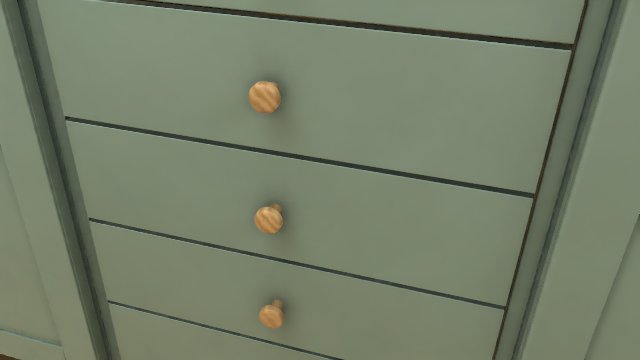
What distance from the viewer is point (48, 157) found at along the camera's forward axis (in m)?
0.573

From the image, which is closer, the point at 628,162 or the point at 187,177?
the point at 628,162

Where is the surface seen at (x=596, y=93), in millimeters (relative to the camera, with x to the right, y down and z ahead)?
(191, -60, 388)

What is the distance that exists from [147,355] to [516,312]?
456mm

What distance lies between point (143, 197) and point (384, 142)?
26.5 centimetres

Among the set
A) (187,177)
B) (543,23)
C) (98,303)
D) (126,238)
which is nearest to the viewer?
(543,23)

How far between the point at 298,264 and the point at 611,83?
32.3 centimetres

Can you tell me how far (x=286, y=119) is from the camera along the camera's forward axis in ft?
1.576

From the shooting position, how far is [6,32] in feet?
1.636

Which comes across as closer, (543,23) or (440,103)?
(543,23)

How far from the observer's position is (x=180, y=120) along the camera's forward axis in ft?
1.686

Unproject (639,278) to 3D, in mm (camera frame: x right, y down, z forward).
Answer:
(251, 77, 440)

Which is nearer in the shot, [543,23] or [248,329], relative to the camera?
[543,23]

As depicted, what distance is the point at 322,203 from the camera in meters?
0.513

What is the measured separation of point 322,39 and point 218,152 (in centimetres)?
15.2

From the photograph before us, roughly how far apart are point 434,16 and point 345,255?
23.8 cm

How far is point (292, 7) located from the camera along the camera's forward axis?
1.411 ft

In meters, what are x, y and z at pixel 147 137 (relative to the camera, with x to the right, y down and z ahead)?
(-0.165, -0.041, 0.535)

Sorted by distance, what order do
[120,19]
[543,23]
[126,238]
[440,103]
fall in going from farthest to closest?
[126,238] > [120,19] > [440,103] > [543,23]

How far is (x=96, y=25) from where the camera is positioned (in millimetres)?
490

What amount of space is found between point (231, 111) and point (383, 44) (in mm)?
150

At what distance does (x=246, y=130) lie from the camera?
49.8 cm

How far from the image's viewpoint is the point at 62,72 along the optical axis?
1.728 feet
